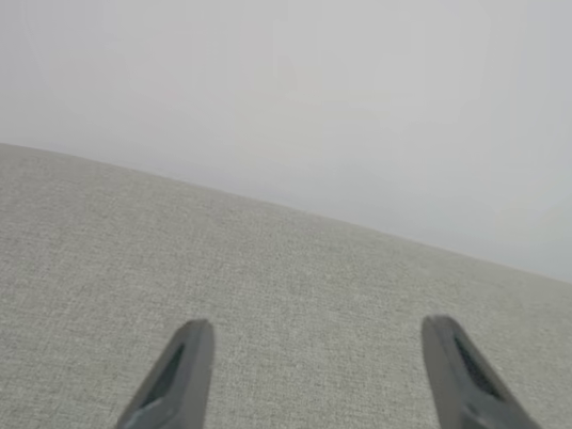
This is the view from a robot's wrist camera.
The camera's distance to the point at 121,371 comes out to 25.7 centimetres.
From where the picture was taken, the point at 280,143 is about 60.0 centimetres away.
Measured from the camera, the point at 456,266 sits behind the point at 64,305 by 14.5 centimetres.
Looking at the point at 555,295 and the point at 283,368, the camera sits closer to the point at 283,368.
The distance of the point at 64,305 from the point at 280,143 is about 35.3 centimetres.
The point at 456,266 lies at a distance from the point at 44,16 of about 46.1 centimetres.
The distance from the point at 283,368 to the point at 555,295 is 27.9 centimetres.
